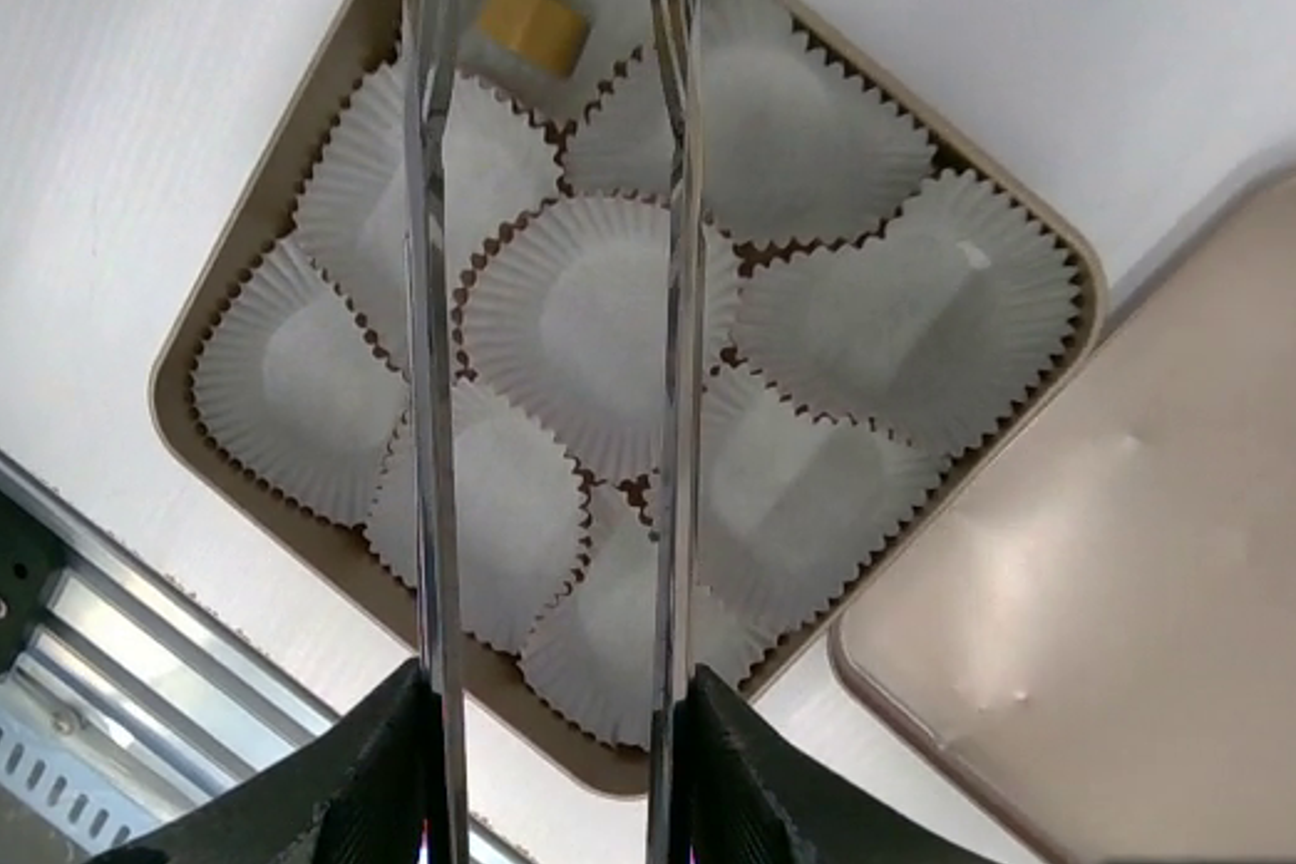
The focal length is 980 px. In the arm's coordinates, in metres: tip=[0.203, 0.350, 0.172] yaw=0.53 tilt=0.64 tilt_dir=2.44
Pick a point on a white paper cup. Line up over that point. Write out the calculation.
White paper cup: at (562, 316)
Where the gripper would land: (689, 489)
Offset right in the picture ≈ -0.039 m
Offset up in the picture ≈ 0.050 m
Picture right, in the arm's axes = (cos(yaw), sin(yaw)) = (cos(0.53), sin(0.53)) = (0.863, 0.506)
Picture up, in the arm's axes = (-sin(yaw), cos(yaw)) = (-0.506, 0.863)
Move = offset right · picture right + offset up · picture up = -0.039 · (0.863, 0.506) + 0.050 · (-0.506, 0.863) = (-0.059, 0.023) m
Target = tip + move = (0.203, 0.350) + (-0.059, 0.023) = (0.144, 0.373) m
Distance to move = √((-0.059)² + 0.023²) = 0.063 m
Lined up to begin with (within 0.02 m)? 0.063 ≥ 0.02, so no
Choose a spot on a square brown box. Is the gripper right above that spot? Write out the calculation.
Square brown box: at (358, 43)
Where the gripper would land: (689, 489)
Offset right in the picture ≈ -0.083 m
Offset up in the picture ≈ 0.118 m
Picture right, in the arm's axes = (cos(yaw), sin(yaw)) = (cos(0.53), sin(0.53)) = (0.863, 0.506)
Picture up, in the arm's axes = (-sin(yaw), cos(yaw)) = (-0.506, 0.863)
Move = offset right · picture right + offset up · picture up = -0.083 · (0.863, 0.506) + 0.118 · (-0.506, 0.863) = (-0.131, 0.060) m
Target = tip + move = (0.203, 0.350) + (-0.131, 0.060) = (0.072, 0.410) m
Distance to move = √((-0.131)² + 0.060²) = 0.144 m
Lined up (within 0.02 m)? 0.144 ≥ 0.02, so no
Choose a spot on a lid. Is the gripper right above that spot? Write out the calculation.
Lid: at (1113, 634)
Where the gripper would land: (689, 489)
Offset right in the picture ≈ 0.124 m
Offset up in the picture ≈ -0.036 m
Picture right, in the arm's axes = (cos(yaw), sin(yaw)) = (cos(0.53), sin(0.53)) = (0.863, 0.506)
Picture up, in the arm's axes = (-sin(yaw), cos(yaw)) = (-0.506, 0.863)
Move = offset right · picture right + offset up · picture up = 0.124 · (0.863, 0.506) + (-0.036) · (-0.506, 0.863) = (0.125, 0.032) m
Target = tip + move = (0.203, 0.350) + (0.125, 0.032) = (0.328, 0.382) m
Distance to move = √(0.125² + 0.032²) = 0.129 m
Lined up (within 0.02 m)? 0.129 ≥ 0.02, so no
